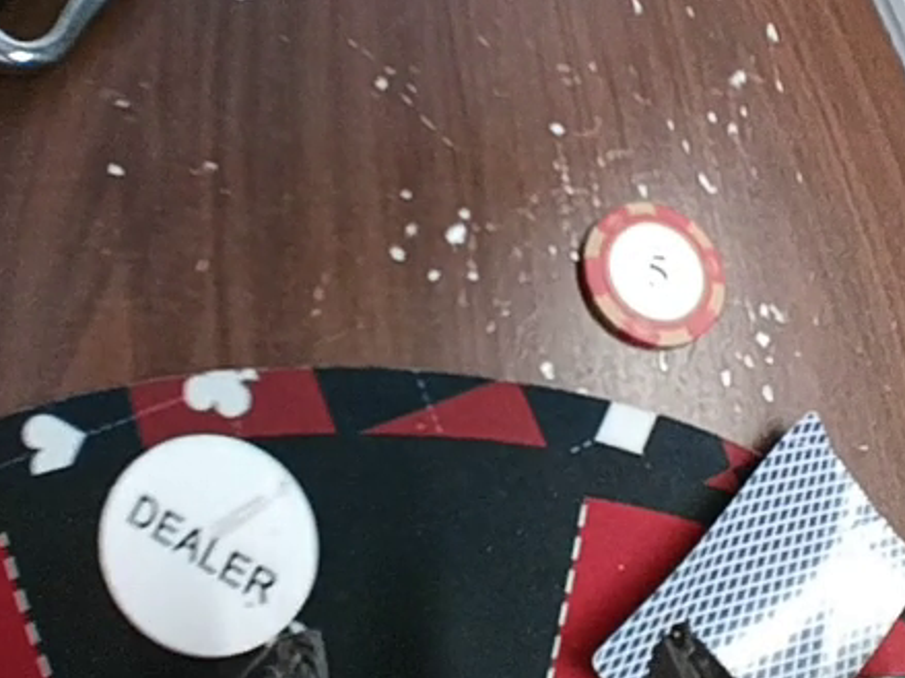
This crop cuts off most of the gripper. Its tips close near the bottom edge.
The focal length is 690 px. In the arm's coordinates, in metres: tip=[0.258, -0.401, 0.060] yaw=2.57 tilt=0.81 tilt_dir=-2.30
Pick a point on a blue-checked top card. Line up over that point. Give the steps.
Blue-checked top card: pixel (798, 582)
Spot straight below the gripper: (456, 635)
Offset right in the picture ≈ 0.083 m
Offset up in the picture ≈ 0.007 m
Picture right, in the arm's axes = (cos(yaw), sin(yaw)) = (cos(2.57), sin(2.57)) = (-0.841, 0.541)
Picture up, in the arm's axes = (-sin(yaw), cos(yaw)) = (-0.541, -0.841)
Move = offset right × picture right + offset up × picture up = 0.083 × (-0.841, 0.541) + 0.007 × (-0.541, -0.841) = (-0.074, 0.039) m
Target = tip + move = (0.258, -0.401) + (-0.074, 0.039) = (0.184, -0.362) m
Length of the move = √((-0.074)² + 0.039²) = 0.084 m
Already lined up (within 0.02 m)? 0.084 ≥ 0.02, so no
